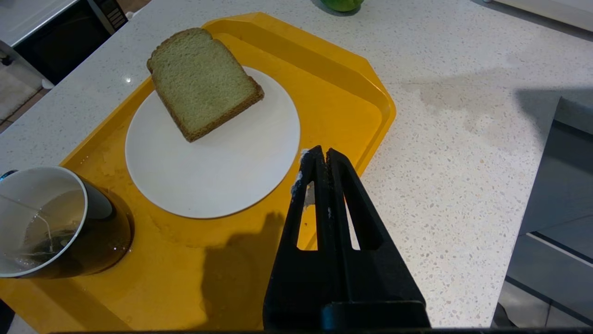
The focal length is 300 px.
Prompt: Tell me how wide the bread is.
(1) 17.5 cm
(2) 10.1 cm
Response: (2) 10.1 cm

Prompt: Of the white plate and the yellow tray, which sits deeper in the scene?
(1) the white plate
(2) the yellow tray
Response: (2) the yellow tray

